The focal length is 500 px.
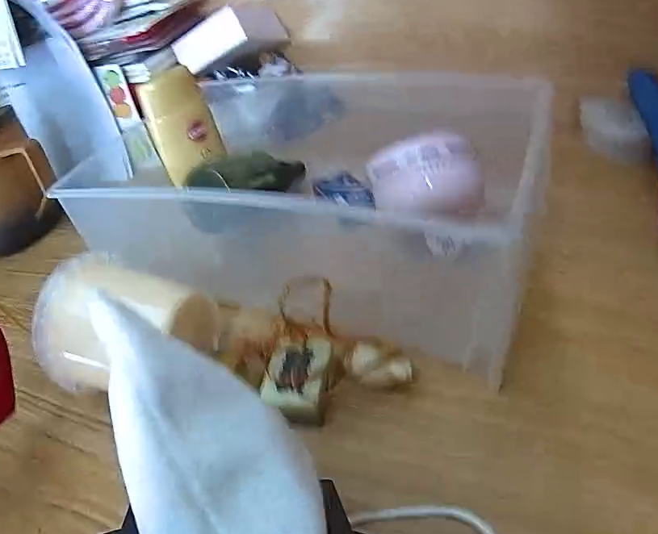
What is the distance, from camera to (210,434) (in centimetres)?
9.1

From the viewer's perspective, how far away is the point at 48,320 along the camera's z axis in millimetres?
182

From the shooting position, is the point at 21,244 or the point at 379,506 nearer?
the point at 379,506

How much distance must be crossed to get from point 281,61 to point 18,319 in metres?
0.305

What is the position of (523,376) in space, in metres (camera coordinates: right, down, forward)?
(0.086, 0.043, 0.203)

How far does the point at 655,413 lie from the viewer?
0.578ft

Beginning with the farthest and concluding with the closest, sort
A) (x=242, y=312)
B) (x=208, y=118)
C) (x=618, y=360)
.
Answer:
(x=208, y=118)
(x=242, y=312)
(x=618, y=360)

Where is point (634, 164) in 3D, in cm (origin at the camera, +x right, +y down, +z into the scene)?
(23.9, -9.2, 33.2)

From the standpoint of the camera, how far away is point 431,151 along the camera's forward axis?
24.0 cm

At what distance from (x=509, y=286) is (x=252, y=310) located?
141mm

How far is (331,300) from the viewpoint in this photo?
8.83 inches

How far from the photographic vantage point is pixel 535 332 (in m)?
0.221

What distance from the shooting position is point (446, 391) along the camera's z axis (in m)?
0.202

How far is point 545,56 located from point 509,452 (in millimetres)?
335

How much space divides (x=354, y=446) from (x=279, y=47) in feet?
1.234

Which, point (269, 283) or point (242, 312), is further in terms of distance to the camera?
point (242, 312)

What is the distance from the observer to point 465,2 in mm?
365

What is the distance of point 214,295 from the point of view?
271 mm

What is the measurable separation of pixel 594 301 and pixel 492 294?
9.8cm

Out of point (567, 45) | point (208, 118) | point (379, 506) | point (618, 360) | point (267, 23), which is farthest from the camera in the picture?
point (267, 23)

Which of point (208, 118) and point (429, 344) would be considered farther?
point (208, 118)

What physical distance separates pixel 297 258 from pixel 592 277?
16.1 centimetres

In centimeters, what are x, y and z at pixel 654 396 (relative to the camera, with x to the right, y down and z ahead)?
(14.8, 4.6, 18.3)
